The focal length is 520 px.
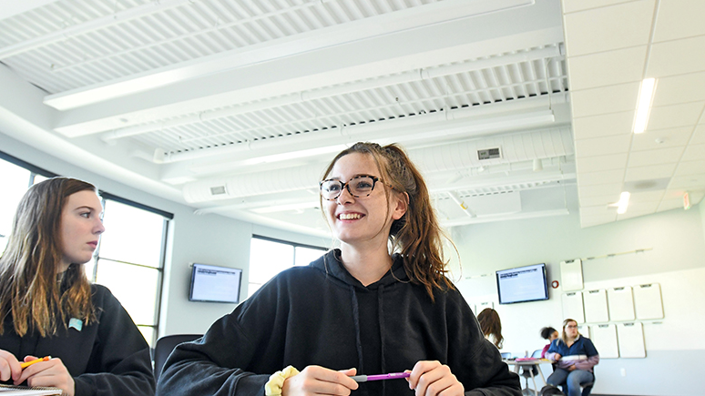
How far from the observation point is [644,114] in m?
4.70

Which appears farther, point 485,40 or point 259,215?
point 259,215

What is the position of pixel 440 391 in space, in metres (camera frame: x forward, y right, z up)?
(0.98, 0.17, -0.38)

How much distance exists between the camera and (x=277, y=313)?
1.39 metres

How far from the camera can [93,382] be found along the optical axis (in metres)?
1.41

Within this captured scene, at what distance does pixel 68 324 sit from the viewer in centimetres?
162

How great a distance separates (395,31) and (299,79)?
1.14 m

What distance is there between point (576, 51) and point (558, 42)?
29.6 inches

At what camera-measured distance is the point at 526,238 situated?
10106 millimetres

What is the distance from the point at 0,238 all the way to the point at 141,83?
288 cm

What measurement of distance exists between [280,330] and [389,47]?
3.89 meters

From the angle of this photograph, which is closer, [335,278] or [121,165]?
[335,278]

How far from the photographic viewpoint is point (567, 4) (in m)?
3.40

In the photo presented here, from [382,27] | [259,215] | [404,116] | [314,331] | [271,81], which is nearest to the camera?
[314,331]

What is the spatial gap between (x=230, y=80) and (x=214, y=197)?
295cm

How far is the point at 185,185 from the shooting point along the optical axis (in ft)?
27.1

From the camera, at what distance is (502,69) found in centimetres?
540

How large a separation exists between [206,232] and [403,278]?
833 cm

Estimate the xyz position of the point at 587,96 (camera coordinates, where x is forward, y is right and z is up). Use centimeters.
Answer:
(442, 198, 85)

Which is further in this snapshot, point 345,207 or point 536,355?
point 536,355

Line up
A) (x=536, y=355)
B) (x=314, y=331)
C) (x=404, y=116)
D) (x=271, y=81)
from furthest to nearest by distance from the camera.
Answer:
(x=536, y=355)
(x=404, y=116)
(x=271, y=81)
(x=314, y=331)

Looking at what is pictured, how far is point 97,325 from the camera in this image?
170 centimetres

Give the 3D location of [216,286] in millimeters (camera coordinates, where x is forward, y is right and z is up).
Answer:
(9072, -2410, -1577)
